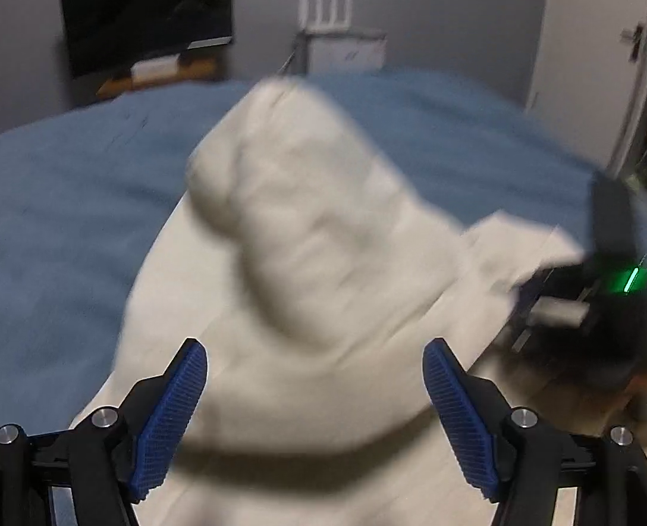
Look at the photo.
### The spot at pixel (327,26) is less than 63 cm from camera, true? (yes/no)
no

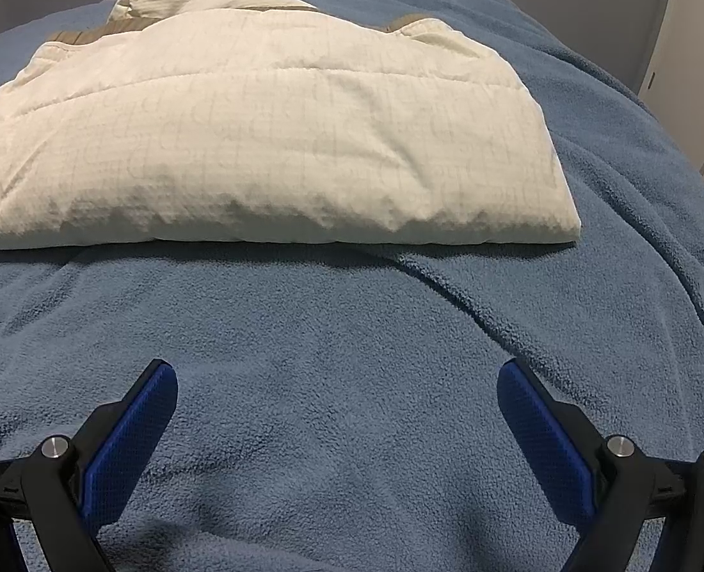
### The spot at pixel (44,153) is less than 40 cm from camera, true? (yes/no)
yes

